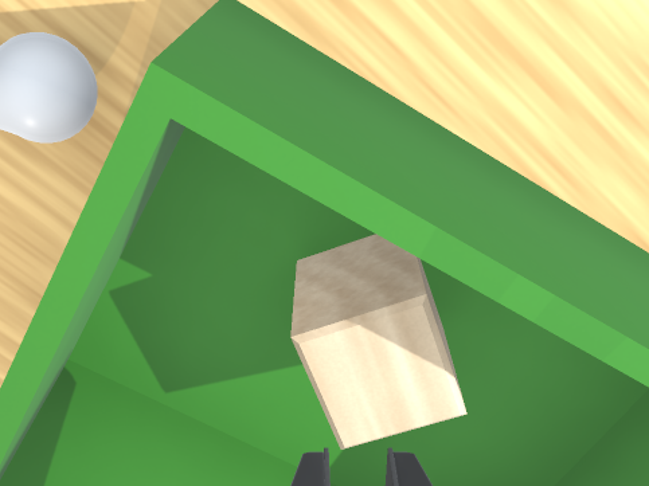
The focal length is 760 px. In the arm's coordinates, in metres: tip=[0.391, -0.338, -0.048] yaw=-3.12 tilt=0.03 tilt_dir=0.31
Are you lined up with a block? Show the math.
Block: at (372, 341)
Spot straight below the gripper: (352, 379)
Gap right in the picture ≈ 0.003 m
Gap up in the picture ≈ 0.010 m
Picture right, in the arm's axes = (cos(yaw), sin(yaw)) = (cos(-3.12), sin(-3.12)) = (-1.000, -0.022)
Picture up, in the arm's axes = (-sin(yaw), cos(yaw)) = (0.022, -1.000)
Move = gap right · picture right + gap up · picture up = 0.003 · (-1.000, -0.022) + 0.010 · (0.022, -1.000) = (-0.003, -0.010) m
New position = tip + move = (0.391, -0.338) + (-0.003, -0.010) = (0.388, -0.348) m
Distance to move = √((-0.003)² + (-0.010)²) = 0.010 m
Lined up (within 0.02 m)? 0.010 < 0.02, so yes
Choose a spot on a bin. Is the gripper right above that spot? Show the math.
Bin: at (234, 407)
Spot straight below the gripper: (352, 379)
Gap right in the picture ≈ -0.033 m
Gap up in the picture ≈ -0.039 m
Picture right, in the arm's axes = (cos(yaw), sin(yaw)) = (cos(-3.12), sin(-3.12)) = (-1.000, -0.022)
Picture up, in the arm's axes = (-sin(yaw), cos(yaw)) = (0.022, -1.000)
Move = gap right · picture right + gap up · picture up = -0.033 · (-1.000, -0.022) + (-0.039) · (0.022, -1.000) = (0.032, 0.040) m
New position = tip + move = (0.391, -0.338) + (0.032, 0.040) = (0.423, -0.298) m
Distance to move = √(0.032² + 0.040²) = 0.051 m
Lined up (within 0.02 m)? 0.051 ≥ 0.02, so no
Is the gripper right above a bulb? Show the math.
Bulb: at (18, 91)
Spot straight below the gripper: (352, 379)
Gap right in the picture ≈ -0.074 m
Gap up in the picture ≈ 0.058 m
Picture right, in the arm's axes = (cos(yaw), sin(yaw)) = (cos(-3.12), sin(-3.12)) = (-1.000, -0.022)
Picture up, in the arm's axes = (-sin(yaw), cos(yaw)) = (0.022, -1.000)
Move = gap right · picture right + gap up · picture up = -0.074 · (-1.000, -0.022) + 0.058 · (0.022, -1.000) = (0.075, -0.056) m
New position = tip + move = (0.391, -0.338) + (0.075, -0.056) = (0.466, -0.394) m
Distance to move = √(0.075² + (-0.056)²) = 0.094 m
Lined up (within 0.02 m)? 0.094 ≥ 0.02, so no
